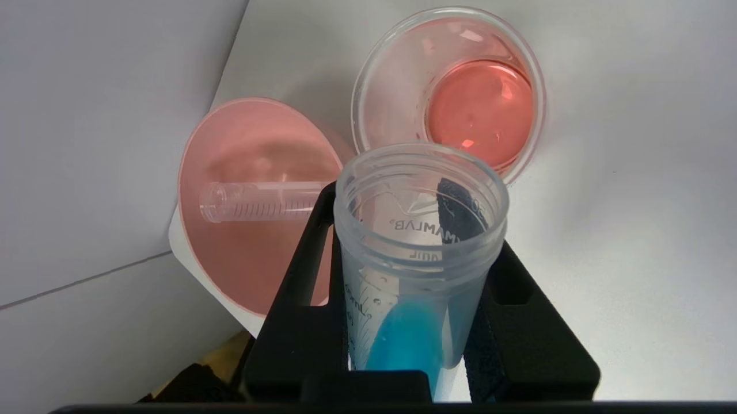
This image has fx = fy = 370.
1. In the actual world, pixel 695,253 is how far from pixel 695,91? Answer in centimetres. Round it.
9 centimetres
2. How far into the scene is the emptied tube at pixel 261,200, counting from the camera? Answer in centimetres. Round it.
28 centimetres
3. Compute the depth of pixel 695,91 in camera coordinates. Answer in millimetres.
197 millimetres
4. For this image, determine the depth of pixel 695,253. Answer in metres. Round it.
0.21 metres
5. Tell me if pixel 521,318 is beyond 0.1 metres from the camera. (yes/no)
No
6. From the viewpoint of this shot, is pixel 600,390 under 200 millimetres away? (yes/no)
No
